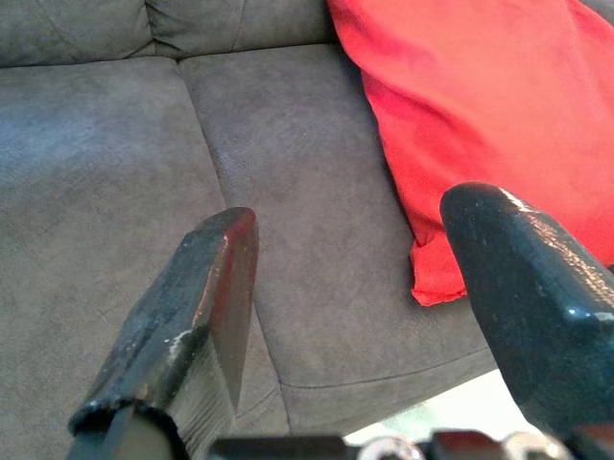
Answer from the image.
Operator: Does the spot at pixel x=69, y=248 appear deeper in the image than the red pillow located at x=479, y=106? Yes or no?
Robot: no
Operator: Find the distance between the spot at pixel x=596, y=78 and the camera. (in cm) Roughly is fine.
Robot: 44 centimetres
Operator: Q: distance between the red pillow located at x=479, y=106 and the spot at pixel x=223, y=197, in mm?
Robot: 283 millimetres
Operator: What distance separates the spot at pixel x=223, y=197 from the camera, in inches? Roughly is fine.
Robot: 17 inches
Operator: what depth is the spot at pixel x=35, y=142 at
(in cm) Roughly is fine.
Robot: 39 centimetres
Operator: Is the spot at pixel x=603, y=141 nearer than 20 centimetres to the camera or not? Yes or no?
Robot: no
